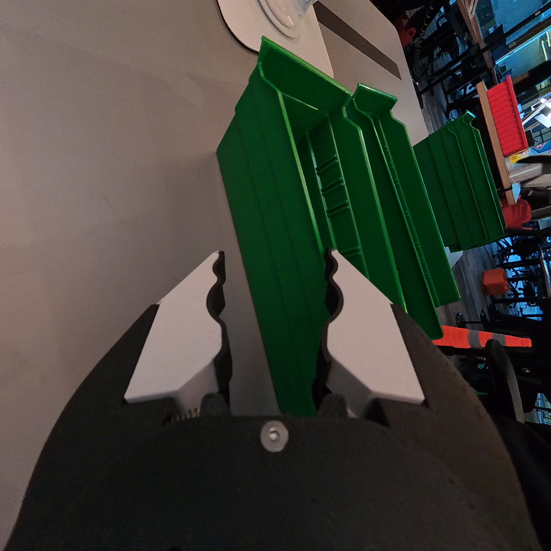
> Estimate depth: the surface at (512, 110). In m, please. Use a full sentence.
From the viewpoint of this photo, the surface at (512, 110) is 1.338m away.
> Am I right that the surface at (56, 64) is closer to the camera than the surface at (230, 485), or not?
No
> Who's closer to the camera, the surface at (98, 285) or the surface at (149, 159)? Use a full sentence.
Of the two, the surface at (98, 285) and the surface at (149, 159), the one nearest the camera is the surface at (98, 285).
